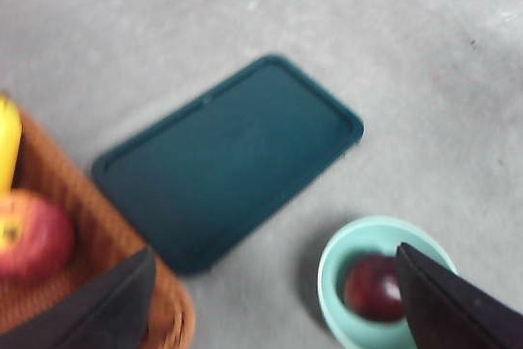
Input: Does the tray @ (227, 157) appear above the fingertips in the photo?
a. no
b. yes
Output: b.
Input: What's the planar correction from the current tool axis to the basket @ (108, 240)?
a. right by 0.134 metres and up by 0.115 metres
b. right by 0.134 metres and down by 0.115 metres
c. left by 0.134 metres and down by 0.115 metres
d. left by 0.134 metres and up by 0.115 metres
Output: c.
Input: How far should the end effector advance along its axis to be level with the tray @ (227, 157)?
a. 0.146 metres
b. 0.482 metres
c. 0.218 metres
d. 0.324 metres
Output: d.
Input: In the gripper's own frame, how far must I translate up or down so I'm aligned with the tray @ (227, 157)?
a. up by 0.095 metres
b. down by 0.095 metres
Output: b.
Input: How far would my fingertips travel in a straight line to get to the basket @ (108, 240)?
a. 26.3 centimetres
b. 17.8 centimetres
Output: a.
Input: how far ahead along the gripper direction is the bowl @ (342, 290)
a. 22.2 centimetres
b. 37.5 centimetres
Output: a.
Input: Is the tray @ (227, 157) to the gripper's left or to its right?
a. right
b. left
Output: b.
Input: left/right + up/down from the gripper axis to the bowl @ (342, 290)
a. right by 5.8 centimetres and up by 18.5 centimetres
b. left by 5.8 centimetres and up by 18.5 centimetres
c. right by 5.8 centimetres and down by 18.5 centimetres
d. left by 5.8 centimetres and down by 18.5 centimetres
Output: c.
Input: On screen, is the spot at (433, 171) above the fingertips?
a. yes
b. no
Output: a.
